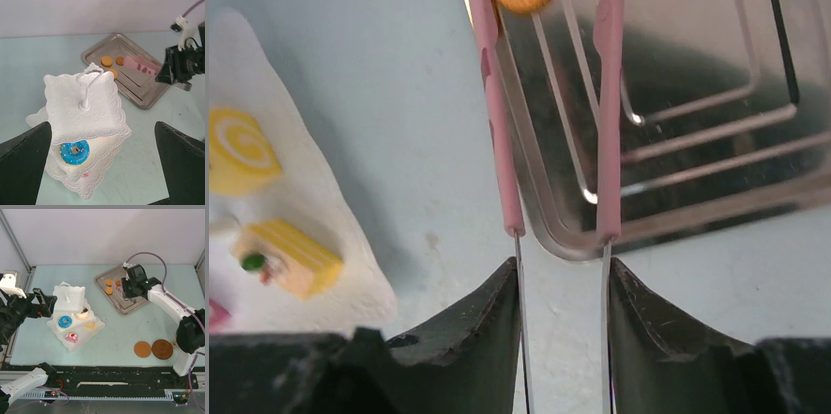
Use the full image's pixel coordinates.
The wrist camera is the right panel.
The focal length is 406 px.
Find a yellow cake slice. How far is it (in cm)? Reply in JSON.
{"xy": [290, 258], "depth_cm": 28.9}
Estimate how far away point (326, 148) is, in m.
0.310
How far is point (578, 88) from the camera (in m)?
0.280
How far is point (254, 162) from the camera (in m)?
0.293
